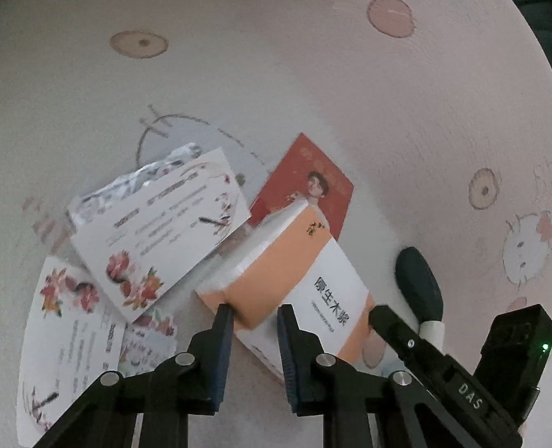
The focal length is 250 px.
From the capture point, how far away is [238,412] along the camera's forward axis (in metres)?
0.13

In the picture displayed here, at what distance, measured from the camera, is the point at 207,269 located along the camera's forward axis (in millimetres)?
158

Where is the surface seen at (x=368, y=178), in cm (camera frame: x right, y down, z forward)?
(12.0, -6.1, 31.0)

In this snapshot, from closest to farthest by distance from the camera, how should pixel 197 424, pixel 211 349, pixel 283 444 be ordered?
1. pixel 211 349
2. pixel 197 424
3. pixel 283 444

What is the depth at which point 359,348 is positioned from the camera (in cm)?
15.6

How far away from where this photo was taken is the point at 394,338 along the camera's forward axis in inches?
5.90

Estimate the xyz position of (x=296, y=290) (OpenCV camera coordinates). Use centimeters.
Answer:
(1.1, 3.6, 13.4)

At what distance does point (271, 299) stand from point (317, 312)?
0.03 meters

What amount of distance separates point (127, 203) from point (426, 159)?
1.094 ft

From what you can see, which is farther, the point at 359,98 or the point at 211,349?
the point at 359,98

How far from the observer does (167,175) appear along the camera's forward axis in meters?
0.13

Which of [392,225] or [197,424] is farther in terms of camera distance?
[392,225]

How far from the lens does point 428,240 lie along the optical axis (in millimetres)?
334

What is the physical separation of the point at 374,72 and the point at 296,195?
0.650 feet

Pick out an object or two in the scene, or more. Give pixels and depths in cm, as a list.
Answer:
- orange-and-white tissue pack (305, 278): 14.0 cm
- pink cartoon-print bedspread (264, 77): 26.5 cm
- white tube (433, 331): 29.6 cm
- red photo card (305, 184): 24.2 cm

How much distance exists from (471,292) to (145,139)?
21.67 inches

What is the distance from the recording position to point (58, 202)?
0.11 meters

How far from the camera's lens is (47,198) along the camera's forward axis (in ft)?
0.34
